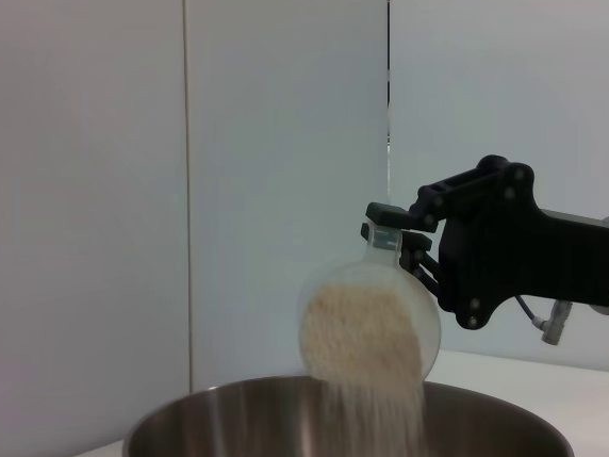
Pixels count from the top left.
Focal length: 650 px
In the depth comparison of the surface at (543, 455) and the bowl at (218, 436), the closer one is the surface at (543, 455).
For the surface at (484, 329) versus the surface at (276, 94), closer to the camera is the surface at (276, 94).
In this image, the depth of the surface at (277, 206) is roughly 30in.
The surface at (510, 182) lies at roughly 13in from the camera.
The camera is separated from the surface at (513, 421) by 14in.
From the lens, the surface at (146, 1) is about 24in away.
